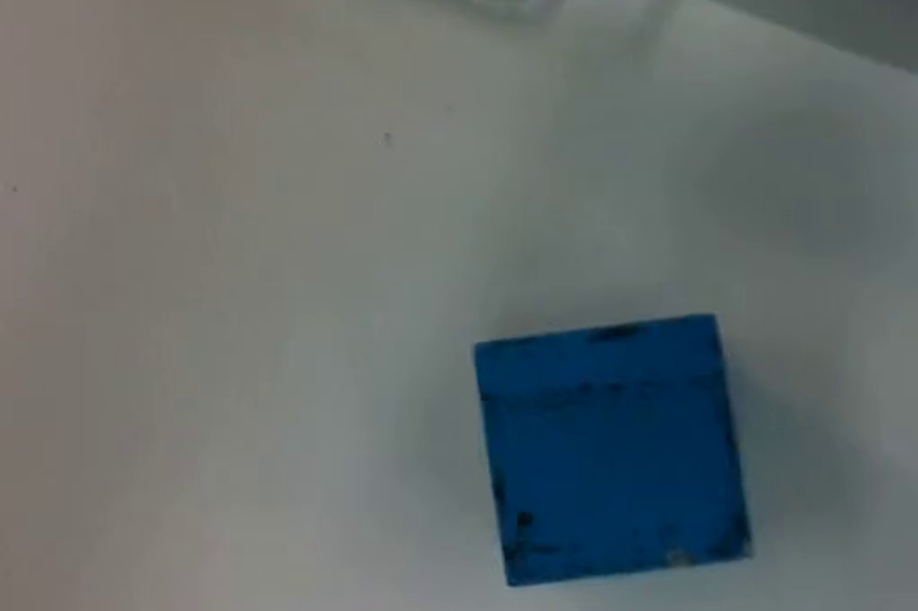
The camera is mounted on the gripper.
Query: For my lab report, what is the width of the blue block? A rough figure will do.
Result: 5 centimeters
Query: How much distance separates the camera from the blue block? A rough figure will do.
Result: 21 centimeters
